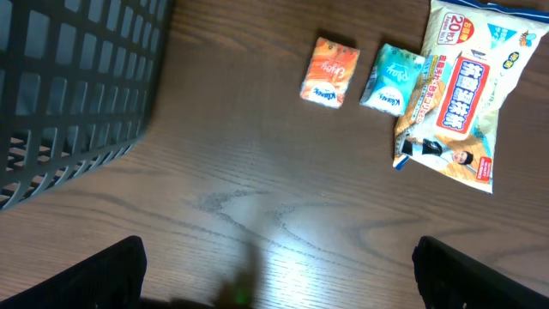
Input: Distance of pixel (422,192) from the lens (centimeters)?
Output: 38 cm.
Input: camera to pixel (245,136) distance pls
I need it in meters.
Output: 0.38 m.
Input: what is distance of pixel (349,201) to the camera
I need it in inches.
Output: 15 in.
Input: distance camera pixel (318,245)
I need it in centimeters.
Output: 39 cm.
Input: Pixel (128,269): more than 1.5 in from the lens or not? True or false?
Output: True.
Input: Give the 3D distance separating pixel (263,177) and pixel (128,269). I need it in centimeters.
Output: 30 cm.
